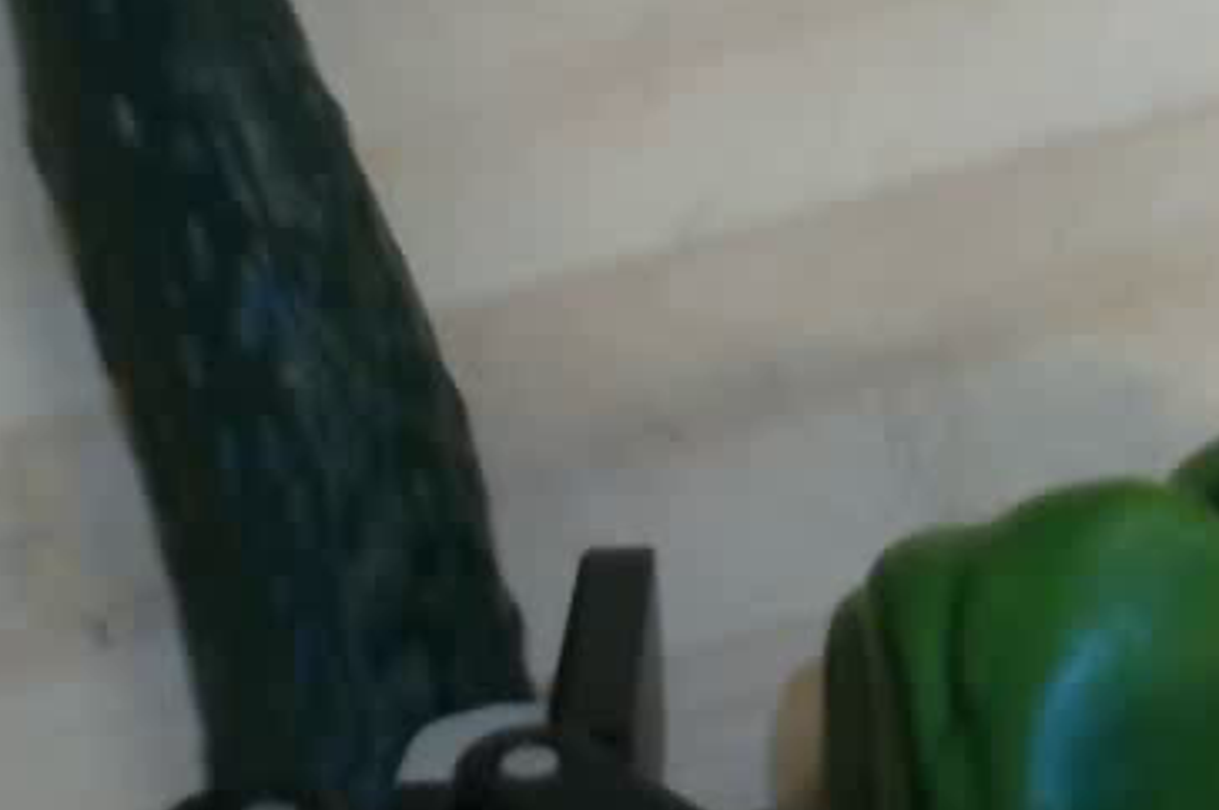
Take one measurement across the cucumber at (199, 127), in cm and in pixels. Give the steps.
True size ≈ 3.3 cm
Opposite edges: (42, 173), (325, 92)
Size in the image = √((325 − 42)² + (173 − 92)²) = 294 px
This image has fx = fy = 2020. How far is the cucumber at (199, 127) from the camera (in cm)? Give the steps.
Distance from the camera = focal length × true size ÷ size in the image = 2020 × 3.3 ÷ 294 = 22.7 cm
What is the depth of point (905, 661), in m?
0.174
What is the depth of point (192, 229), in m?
0.214
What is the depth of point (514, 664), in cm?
20.9
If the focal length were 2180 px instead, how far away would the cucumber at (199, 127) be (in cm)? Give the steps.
Distance from the camera = focal length × true size ÷ size in the image = 2180 × 3.3 ÷ 294 = 24.5 cm
